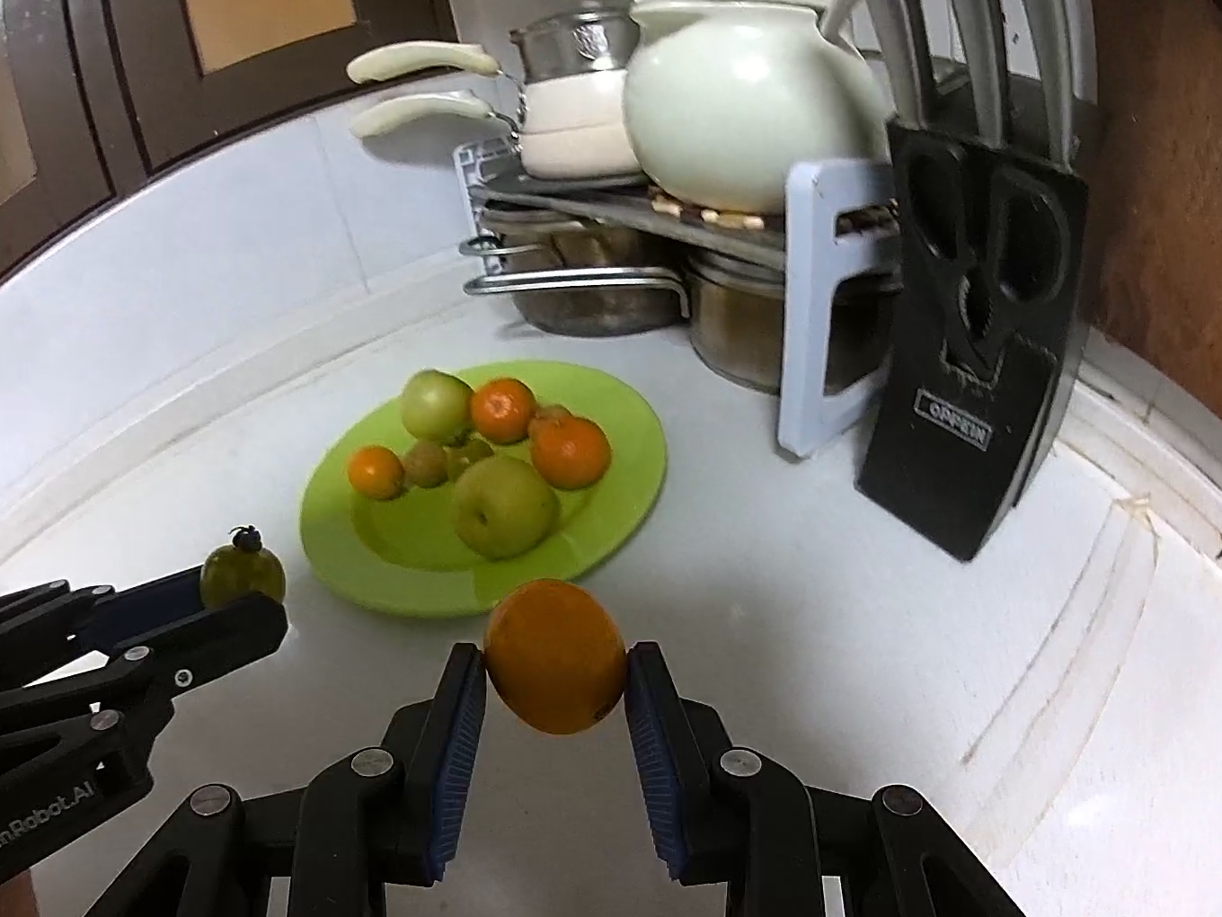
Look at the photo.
If the wrist camera were aimed at the black knife block seen at column 962, row 436, which way should it pan to aim at the green apple seen at column 503, row 504, left or right?
Left.
Told to pick the object farther right in the photo, which should the robot choose: the black knife block seen at column 962, row 436 or the green apple seen at column 503, row 504?
The black knife block.
After a pan to centre the green plate seen at column 399, row 557 that goes twice as far as needed, on which side of centre does the green plate seen at column 399, row 557 end up, right or left?
Right.
Is the green plate seen at column 399, row 557 neither right of the centre nor in the exact middle of the photo?
Yes.
